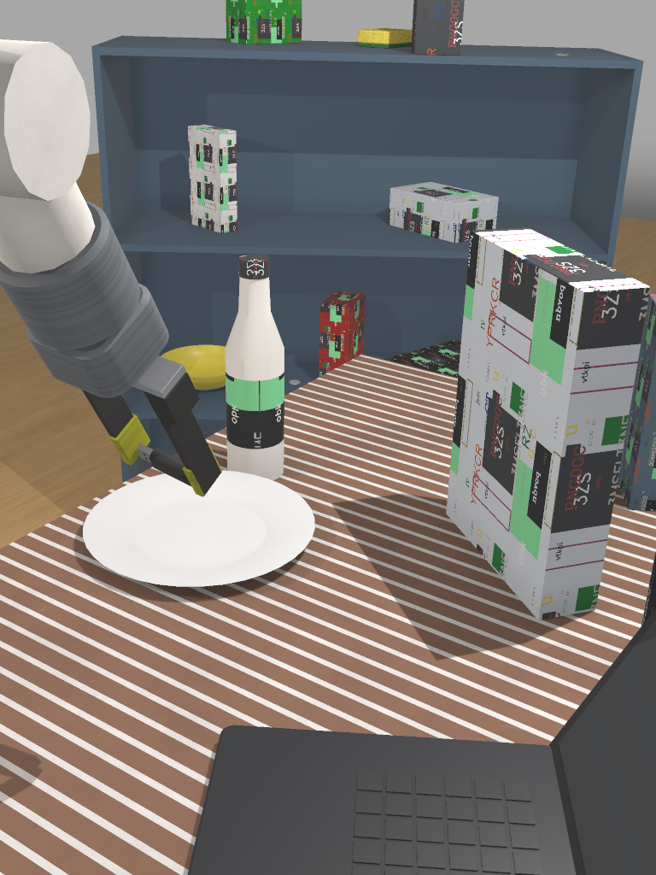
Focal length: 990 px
camera depth of point (254,766): 650mm
sensor-to-box @ (542,413) distance: 780mm
range to the plate @ (198,530): 936mm
